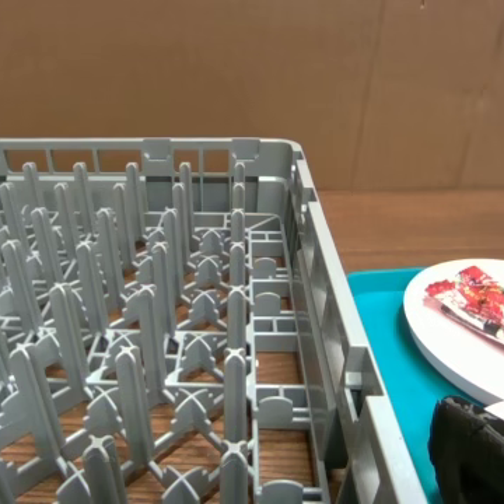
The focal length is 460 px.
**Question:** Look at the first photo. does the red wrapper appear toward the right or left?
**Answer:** right

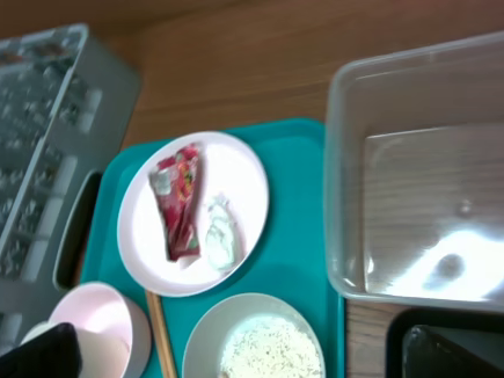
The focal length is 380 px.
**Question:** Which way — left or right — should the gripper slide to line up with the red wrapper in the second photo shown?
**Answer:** left

